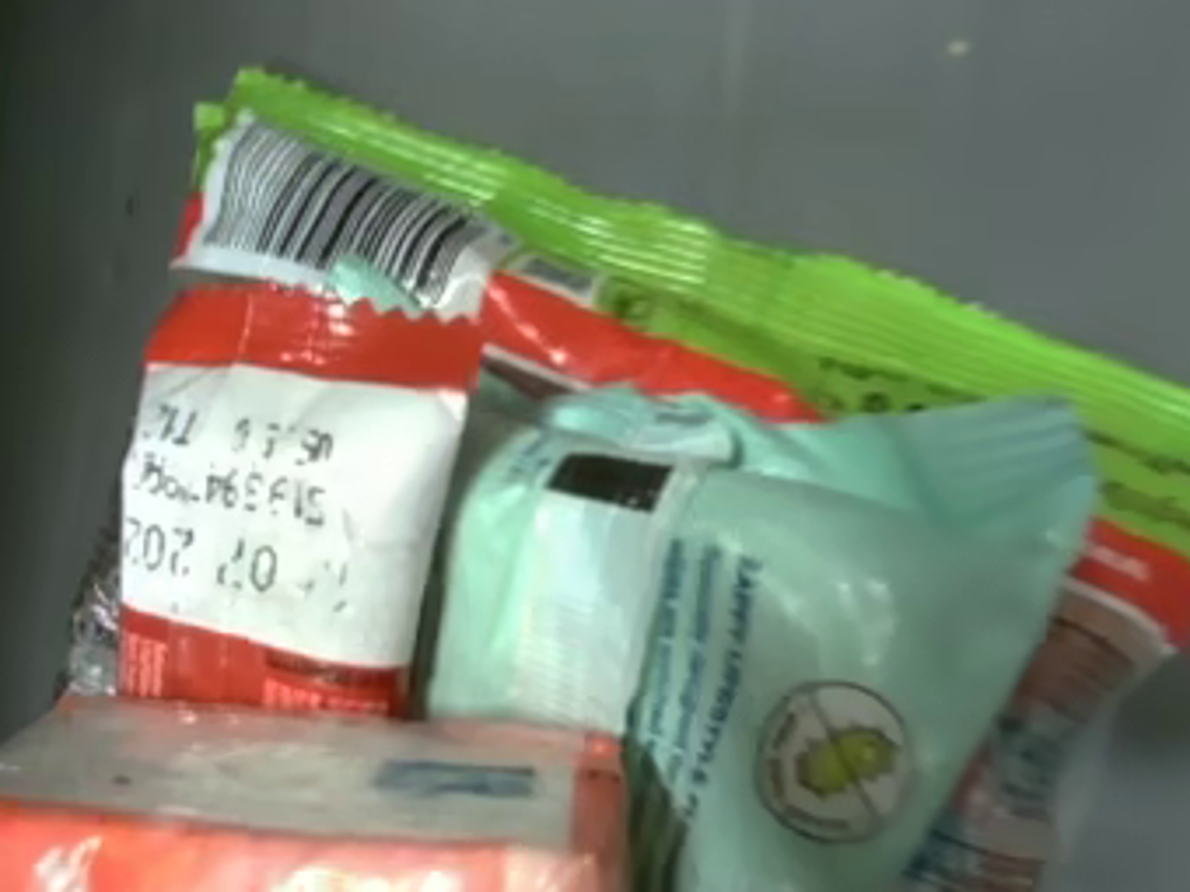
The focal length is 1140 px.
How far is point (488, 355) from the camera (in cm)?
11.7
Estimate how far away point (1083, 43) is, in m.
0.14
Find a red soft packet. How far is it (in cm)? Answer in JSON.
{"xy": [299, 418], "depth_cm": 9.7}
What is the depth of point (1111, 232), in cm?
14.3
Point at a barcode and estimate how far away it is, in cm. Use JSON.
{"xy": [299, 211], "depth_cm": 13.3}
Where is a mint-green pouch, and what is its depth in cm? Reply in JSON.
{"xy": [750, 592], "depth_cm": 9.3}
